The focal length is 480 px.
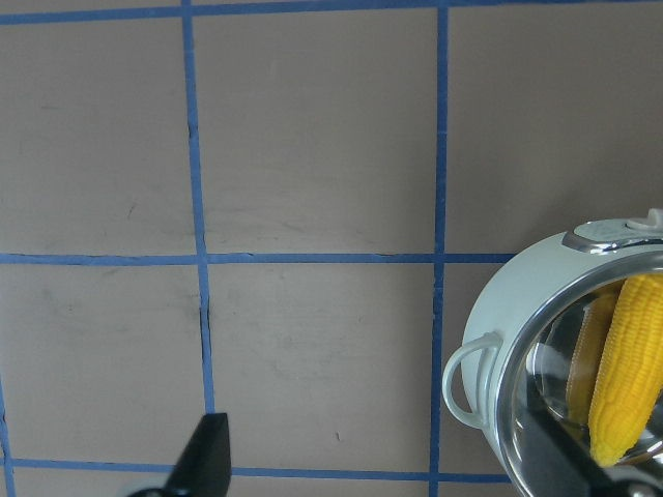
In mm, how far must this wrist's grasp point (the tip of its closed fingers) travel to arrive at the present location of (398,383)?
353

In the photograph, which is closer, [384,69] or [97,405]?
[384,69]

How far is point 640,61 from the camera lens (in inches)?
17.16

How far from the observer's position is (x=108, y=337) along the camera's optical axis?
1.677ft

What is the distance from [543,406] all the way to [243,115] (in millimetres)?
399

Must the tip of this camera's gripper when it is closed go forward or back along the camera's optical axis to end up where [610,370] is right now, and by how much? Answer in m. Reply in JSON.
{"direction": "forward", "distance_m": 0.238}

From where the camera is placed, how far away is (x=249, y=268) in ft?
1.61

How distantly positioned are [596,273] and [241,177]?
322 millimetres

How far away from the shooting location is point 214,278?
1.619 ft

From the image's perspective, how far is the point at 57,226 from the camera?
1.624 feet

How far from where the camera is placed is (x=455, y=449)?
0.51 meters

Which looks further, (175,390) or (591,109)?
(175,390)

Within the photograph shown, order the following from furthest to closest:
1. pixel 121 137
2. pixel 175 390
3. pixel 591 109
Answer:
pixel 175 390 → pixel 121 137 → pixel 591 109

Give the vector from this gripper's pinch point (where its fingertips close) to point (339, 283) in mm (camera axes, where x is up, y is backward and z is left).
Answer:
(22, -326, 9)

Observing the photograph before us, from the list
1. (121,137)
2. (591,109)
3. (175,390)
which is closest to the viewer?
(591,109)

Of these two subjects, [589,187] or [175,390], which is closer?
[589,187]

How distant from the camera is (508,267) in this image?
43.2 centimetres

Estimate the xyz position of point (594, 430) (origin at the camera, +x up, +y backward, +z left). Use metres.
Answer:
(-0.156, -0.409, -0.221)

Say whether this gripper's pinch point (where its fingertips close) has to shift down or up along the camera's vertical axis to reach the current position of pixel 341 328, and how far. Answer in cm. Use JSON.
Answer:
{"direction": "down", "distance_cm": 2.5}

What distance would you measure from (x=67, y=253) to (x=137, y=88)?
185 mm

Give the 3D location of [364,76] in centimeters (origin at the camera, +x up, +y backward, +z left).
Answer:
(16.2, -45.3, -2.7)

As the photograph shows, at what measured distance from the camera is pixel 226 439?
142mm

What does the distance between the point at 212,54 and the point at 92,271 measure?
10.02 inches

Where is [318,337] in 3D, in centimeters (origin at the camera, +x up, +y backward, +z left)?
(-9.3, -49.7, 1.8)

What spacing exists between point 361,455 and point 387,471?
0.03 m

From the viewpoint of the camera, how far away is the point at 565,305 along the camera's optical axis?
347 mm

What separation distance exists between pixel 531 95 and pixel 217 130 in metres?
0.30
